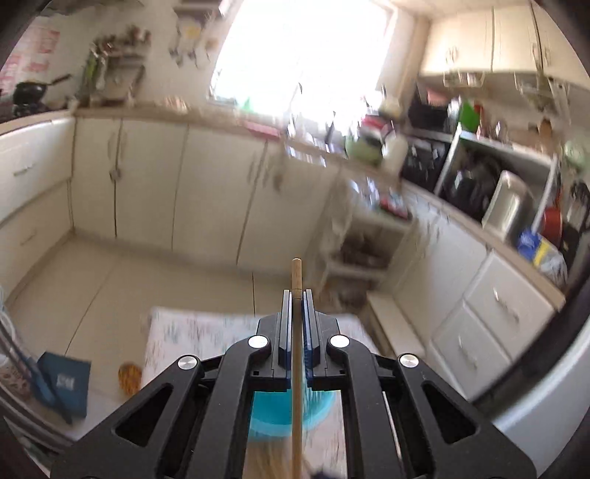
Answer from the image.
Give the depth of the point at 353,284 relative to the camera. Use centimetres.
It's roughly 117.3 cm from the lens.
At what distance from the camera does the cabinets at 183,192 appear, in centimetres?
It's about 97.0 cm away.
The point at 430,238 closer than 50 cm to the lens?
Nope
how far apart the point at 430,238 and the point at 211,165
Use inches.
Roughly 40.8 in.
